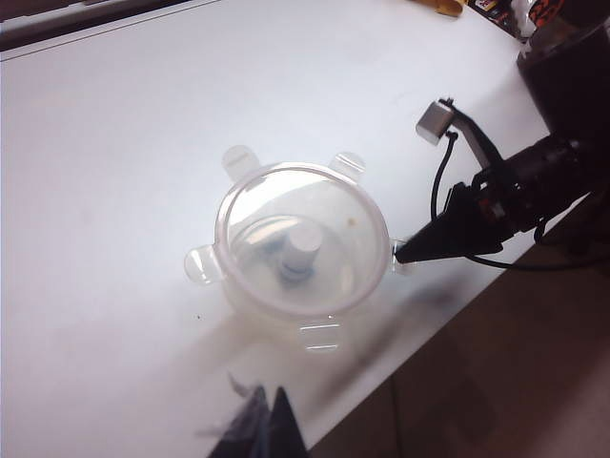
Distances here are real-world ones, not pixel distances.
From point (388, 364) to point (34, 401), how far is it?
30.9 cm

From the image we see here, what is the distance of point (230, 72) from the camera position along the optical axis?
22.75 inches

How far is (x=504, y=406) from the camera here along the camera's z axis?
1.206 metres

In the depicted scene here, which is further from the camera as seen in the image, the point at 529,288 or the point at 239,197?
the point at 529,288

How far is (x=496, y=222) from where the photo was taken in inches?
13.04

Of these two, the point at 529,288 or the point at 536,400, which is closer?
the point at 536,400

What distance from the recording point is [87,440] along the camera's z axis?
346mm

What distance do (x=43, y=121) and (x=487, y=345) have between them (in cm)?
123.3

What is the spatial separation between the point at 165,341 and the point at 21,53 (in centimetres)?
40.4

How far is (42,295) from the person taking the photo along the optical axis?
0.393 m

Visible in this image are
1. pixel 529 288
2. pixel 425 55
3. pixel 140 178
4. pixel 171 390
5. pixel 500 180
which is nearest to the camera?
pixel 500 180

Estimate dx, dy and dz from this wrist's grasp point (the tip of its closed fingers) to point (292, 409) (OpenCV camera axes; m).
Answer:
(-0.010, 0.123, 0.293)

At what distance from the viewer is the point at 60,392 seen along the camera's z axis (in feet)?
1.178

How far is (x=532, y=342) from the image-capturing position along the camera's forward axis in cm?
132.3

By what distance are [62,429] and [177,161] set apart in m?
0.283

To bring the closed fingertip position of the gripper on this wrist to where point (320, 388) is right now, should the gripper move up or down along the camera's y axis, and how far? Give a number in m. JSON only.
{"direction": "down", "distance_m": 0.109}

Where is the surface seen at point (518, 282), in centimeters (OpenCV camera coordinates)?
(66.8, 17.2, 141.9)

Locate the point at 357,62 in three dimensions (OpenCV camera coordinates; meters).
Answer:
(0.066, -0.247, 0.640)

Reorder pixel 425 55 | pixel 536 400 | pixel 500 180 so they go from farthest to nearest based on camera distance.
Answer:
pixel 536 400 → pixel 425 55 → pixel 500 180

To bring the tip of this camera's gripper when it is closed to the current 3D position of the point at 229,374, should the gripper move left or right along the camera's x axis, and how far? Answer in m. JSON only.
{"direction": "left", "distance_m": 0.066}

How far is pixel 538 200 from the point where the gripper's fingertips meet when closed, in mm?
305

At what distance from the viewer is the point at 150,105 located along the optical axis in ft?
1.719

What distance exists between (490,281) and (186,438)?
1.165 feet

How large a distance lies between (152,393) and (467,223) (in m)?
0.298

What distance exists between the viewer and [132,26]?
0.584m

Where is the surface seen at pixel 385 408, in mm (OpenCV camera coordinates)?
(189, 466, 1133)

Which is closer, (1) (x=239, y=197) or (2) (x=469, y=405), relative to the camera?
(1) (x=239, y=197)
